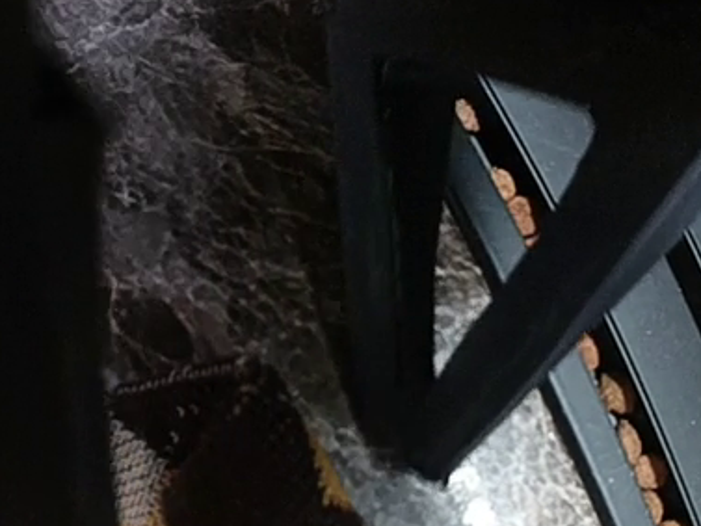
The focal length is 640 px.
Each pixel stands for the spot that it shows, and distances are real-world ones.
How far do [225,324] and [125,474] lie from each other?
0.095 ft

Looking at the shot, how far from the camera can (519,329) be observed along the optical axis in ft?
0.24

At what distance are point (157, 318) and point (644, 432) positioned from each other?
9.4 centimetres

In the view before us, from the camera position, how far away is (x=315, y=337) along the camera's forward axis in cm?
10.4

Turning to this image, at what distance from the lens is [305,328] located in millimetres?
104

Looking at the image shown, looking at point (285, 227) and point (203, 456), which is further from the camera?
point (285, 227)

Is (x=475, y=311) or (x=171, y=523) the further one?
(x=475, y=311)

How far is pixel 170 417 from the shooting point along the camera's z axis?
0.299 feet

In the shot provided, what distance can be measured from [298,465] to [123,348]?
0.04 metres

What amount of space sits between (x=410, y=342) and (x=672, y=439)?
2.46 inches

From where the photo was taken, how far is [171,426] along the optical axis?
0.09m

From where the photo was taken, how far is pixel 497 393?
0.08m

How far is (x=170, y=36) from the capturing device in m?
0.11

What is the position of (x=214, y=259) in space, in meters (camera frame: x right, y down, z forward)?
(-0.022, -0.001, 0.104)

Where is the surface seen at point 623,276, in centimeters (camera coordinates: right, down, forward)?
(2.9, 0.1, 6.4)

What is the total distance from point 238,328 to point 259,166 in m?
0.03

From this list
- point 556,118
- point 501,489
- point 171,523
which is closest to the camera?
point 171,523

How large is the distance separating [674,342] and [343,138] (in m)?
0.08

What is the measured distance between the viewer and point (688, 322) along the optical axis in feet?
0.39

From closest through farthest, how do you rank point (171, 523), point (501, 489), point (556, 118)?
point (171, 523) → point (501, 489) → point (556, 118)

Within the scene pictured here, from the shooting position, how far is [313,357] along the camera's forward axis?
10.3 cm

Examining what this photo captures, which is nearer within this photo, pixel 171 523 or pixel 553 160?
pixel 171 523

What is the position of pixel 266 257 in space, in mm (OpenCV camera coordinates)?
(-14, -1, 106)
